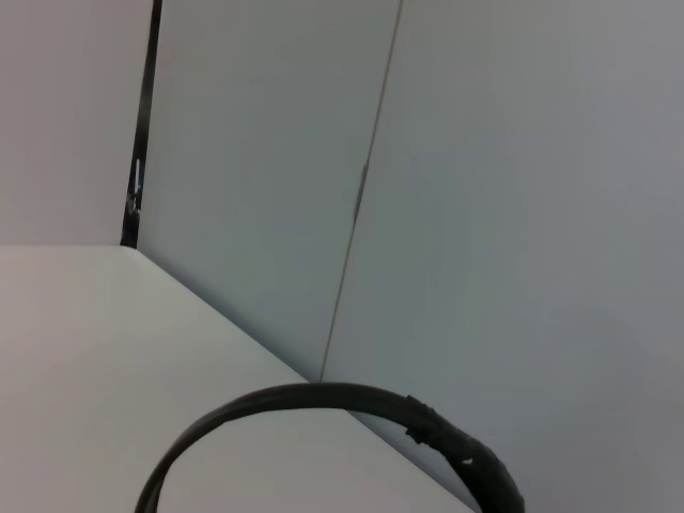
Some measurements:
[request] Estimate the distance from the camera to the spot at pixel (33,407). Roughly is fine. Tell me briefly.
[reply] Roughly 45cm.
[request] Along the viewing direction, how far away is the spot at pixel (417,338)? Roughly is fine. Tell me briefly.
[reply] I'd say 51cm.
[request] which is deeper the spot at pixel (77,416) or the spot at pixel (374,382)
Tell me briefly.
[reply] The spot at pixel (374,382).
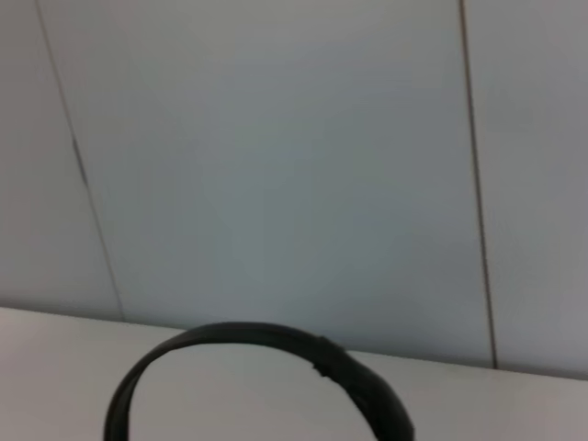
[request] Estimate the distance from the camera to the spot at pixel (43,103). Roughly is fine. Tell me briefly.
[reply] Roughly 58cm.
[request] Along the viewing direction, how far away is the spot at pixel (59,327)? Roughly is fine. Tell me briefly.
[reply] I'd say 63cm.
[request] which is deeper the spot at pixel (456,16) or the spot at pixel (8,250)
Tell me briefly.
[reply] The spot at pixel (8,250).
